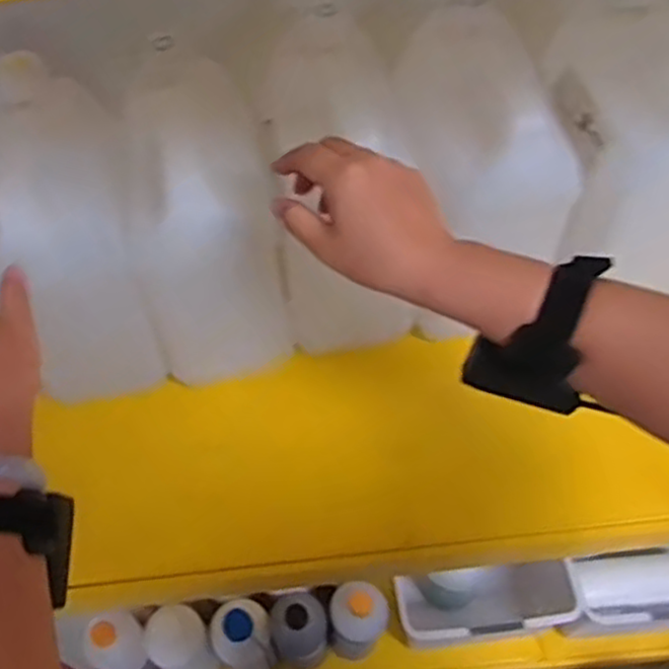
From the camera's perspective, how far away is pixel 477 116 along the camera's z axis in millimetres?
573

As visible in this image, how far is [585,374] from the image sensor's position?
1.362 feet

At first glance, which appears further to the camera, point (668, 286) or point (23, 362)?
point (668, 286)

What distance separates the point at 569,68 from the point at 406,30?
0.148 metres

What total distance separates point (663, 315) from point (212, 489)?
1.466 feet

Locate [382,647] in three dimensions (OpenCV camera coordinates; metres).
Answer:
(0.077, 0.516, 1.247)

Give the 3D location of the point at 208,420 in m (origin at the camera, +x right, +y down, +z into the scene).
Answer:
(-0.125, 0.084, 0.725)

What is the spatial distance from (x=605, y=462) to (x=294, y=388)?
290 mm

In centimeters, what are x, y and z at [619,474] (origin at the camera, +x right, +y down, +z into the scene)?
(24.7, 12.2, 66.7)

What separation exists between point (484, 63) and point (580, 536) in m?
0.421

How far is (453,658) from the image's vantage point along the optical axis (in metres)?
1.276

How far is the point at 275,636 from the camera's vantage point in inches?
44.14

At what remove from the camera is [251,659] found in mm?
1126

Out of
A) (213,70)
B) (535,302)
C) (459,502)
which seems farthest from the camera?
(459,502)

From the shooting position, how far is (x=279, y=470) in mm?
710

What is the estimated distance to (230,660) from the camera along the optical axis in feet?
3.655

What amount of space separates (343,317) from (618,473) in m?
0.280

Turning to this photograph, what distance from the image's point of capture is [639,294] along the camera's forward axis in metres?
0.409

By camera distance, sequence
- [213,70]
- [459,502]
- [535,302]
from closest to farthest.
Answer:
[535,302]
[213,70]
[459,502]

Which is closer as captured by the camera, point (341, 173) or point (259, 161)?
point (341, 173)

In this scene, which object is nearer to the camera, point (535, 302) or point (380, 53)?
point (535, 302)

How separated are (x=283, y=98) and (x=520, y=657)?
1056 millimetres

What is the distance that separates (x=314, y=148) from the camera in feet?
1.497
